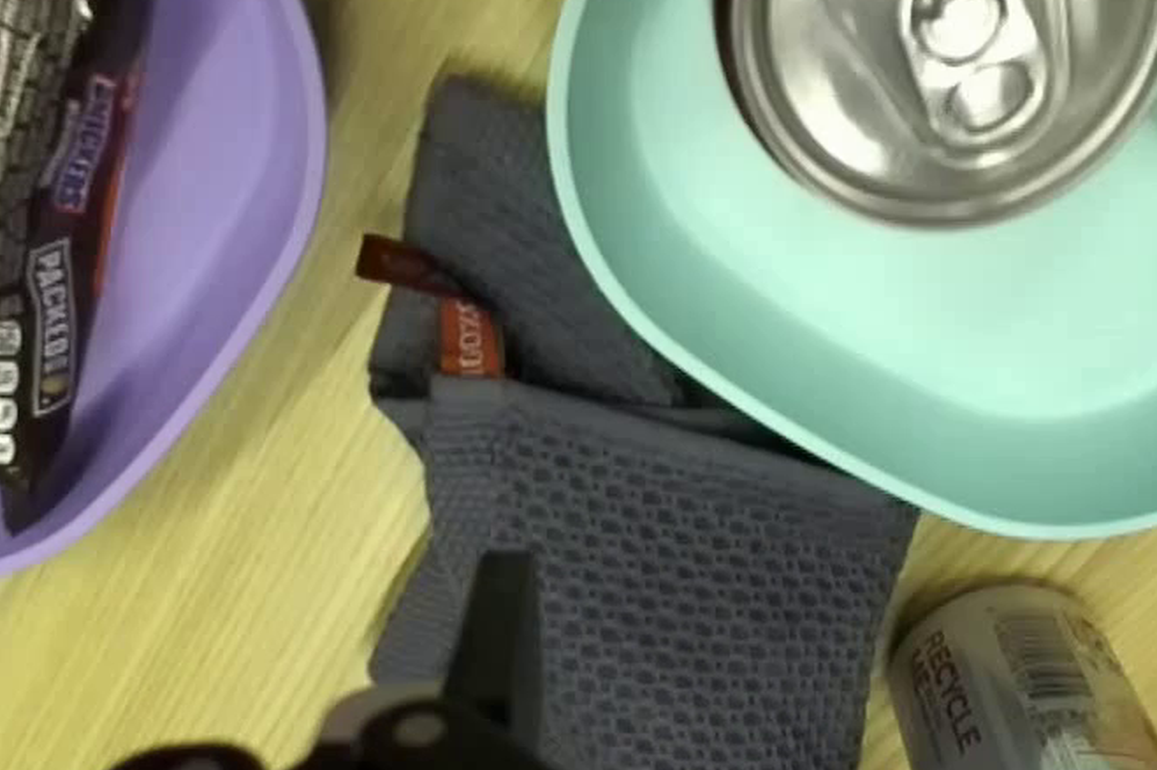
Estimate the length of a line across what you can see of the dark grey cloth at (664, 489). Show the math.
Actual size ≈ 11.5 cm
Edges: (407, 432), (907, 544)
Apparent size = √((907 - 407)² + (544 - 432)²) = 512 px
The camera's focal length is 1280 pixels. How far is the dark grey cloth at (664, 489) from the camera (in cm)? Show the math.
Distance from the camera = focal length × actual size / apparent size = 1280 × 11.5 / 512 = 28.8 cm
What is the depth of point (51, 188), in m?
0.246
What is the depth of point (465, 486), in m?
0.276
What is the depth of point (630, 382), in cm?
27.6
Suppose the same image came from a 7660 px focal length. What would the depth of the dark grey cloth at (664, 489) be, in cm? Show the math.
Distance from the camera = focal length × actual size / apparent size = 7660 × 11.5 / 512 = 172.1 cm
